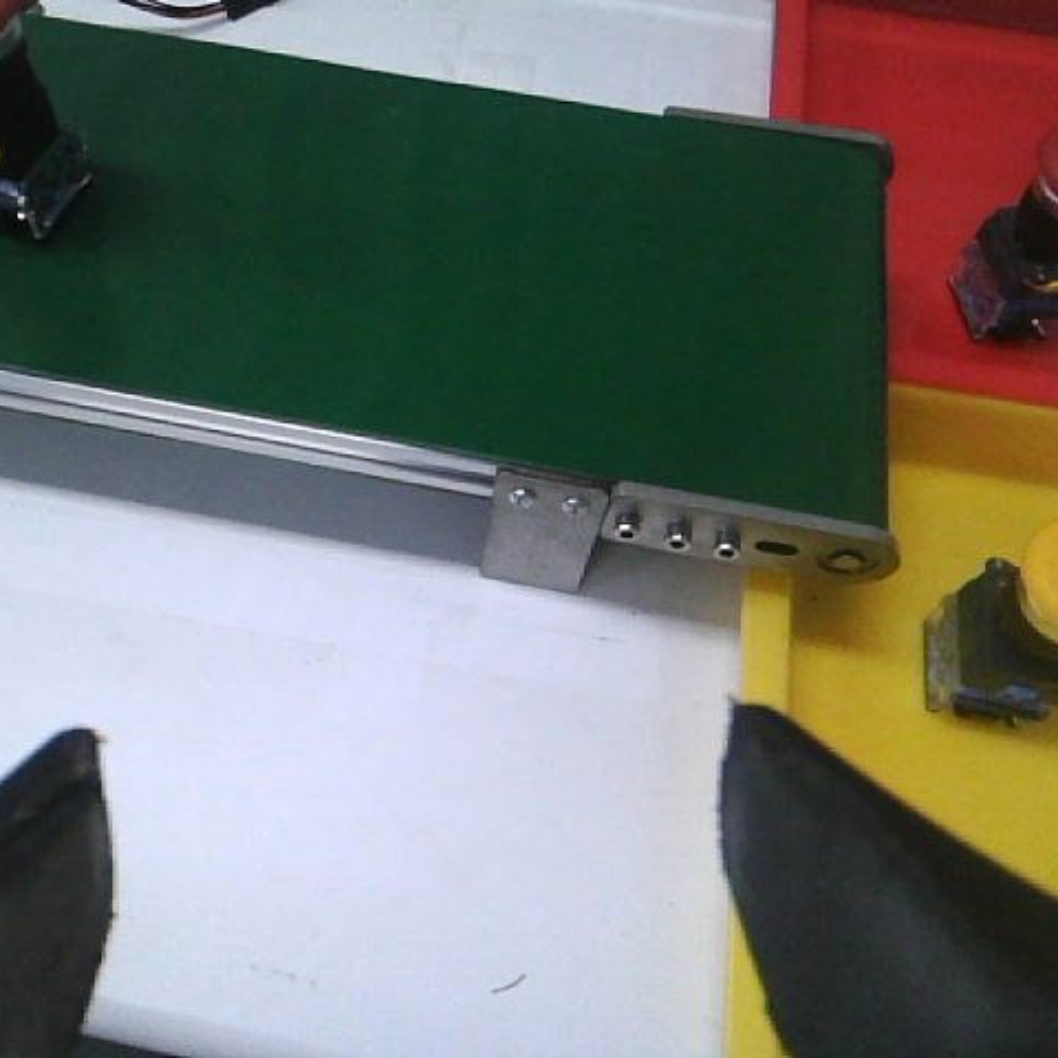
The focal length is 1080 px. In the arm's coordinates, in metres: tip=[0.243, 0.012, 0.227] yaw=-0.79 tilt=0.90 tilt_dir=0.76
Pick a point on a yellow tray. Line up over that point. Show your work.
Yellow tray: pixel (988, 472)
Going straight down, the gripper lands at: (416, 1022)
Offset right in the picture: about 0.205 m
Offset up in the picture: about 0.174 m
Picture right, in the arm's axes = (cos(yaw), sin(yaw)) = (cos(-0.79), sin(-0.79)) = (0.704, -0.710)
Picture up, in the arm's axes = (-sin(yaw), cos(yaw)) = (0.710, 0.704)
Move = offset right * picture right + offset up * picture up = 0.205 * (0.704, -0.710) + 0.174 * (0.710, 0.704) = (0.268, -0.023) m
Target = tip + move = (0.243, 0.012) + (0.268, -0.023) = (0.511, -0.011) m
Length of the move = sqrt(0.268^2 + (-0.023)^2) = 0.269 m
Lined up to begin with (within 0.02 m)? 0.269 >= 0.02, so no
